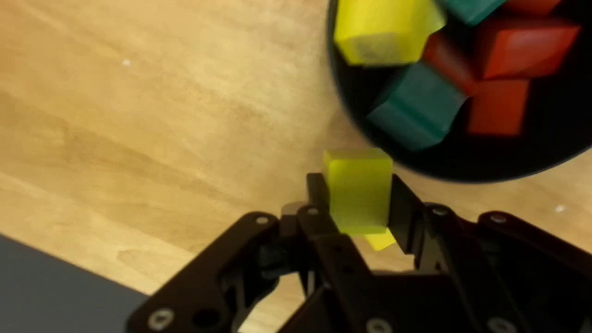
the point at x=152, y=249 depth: 325 millimetres.
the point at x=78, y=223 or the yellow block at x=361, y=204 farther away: The point at x=78, y=223.
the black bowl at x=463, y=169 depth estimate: 202 millimetres.
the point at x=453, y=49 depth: 208 millimetres.
